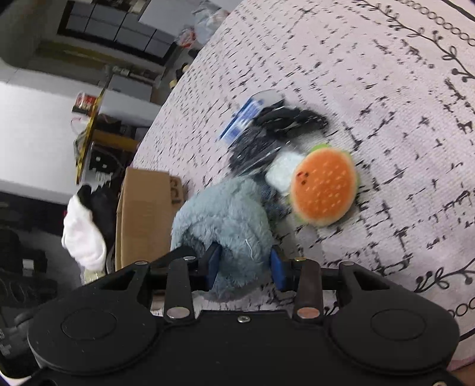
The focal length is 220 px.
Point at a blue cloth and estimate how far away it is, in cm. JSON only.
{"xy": [226, 213], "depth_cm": 14.2}
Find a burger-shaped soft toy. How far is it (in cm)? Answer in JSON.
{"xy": [324, 186], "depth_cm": 14.4}
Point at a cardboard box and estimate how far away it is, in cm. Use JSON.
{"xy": [150, 200], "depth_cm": 30.1}
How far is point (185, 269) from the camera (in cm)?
8.4
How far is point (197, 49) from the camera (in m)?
1.779
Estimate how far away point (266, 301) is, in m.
0.197
